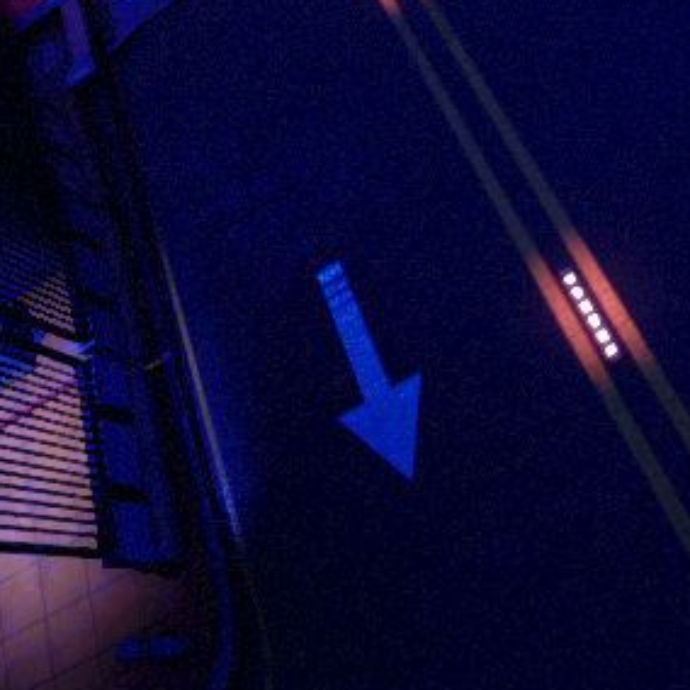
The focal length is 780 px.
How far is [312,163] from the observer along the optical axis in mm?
10497

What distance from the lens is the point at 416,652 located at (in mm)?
8088

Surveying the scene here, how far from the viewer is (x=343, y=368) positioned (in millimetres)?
9382

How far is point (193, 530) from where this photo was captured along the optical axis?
9.47 m

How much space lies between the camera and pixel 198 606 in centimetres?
916

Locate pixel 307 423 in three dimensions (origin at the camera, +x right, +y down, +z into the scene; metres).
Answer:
(-0.42, 0.90, 9.39)

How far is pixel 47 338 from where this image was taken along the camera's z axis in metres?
11.5

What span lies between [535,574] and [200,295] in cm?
567

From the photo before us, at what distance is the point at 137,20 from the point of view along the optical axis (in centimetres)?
1303

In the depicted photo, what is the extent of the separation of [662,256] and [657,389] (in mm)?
1437

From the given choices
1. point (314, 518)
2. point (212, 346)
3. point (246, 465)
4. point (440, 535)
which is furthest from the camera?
point (212, 346)

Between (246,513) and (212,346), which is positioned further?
(212,346)

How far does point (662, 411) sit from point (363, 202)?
4476 millimetres

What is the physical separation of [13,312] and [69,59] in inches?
259

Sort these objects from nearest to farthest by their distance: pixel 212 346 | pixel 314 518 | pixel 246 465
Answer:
pixel 314 518 → pixel 246 465 → pixel 212 346

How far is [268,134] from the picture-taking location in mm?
11009

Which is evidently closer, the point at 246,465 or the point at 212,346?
the point at 246,465

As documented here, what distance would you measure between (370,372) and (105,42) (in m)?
8.01

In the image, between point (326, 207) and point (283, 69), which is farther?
point (283, 69)

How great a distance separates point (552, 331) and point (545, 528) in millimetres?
2039

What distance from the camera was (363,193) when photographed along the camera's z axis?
32.7 feet

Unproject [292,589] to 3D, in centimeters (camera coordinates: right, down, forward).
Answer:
(-55, 265, 889)

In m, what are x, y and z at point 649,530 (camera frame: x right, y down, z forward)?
(2.90, 1.72, 7.38)
